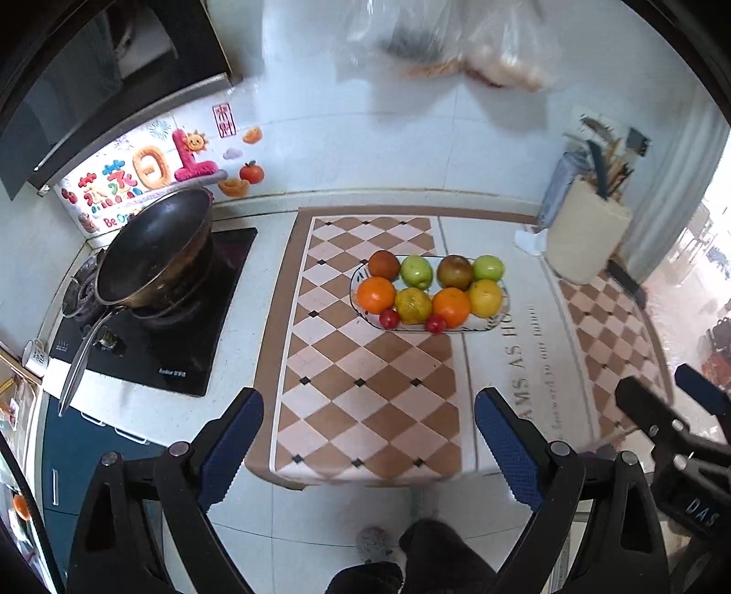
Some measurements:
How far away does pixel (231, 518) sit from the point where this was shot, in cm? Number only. 84.4
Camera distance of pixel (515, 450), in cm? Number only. 7.5
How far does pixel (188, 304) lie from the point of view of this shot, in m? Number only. 0.465
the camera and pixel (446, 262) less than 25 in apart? Yes
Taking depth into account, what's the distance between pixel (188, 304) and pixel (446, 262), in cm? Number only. 48.7
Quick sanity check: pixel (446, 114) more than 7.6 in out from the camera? Yes
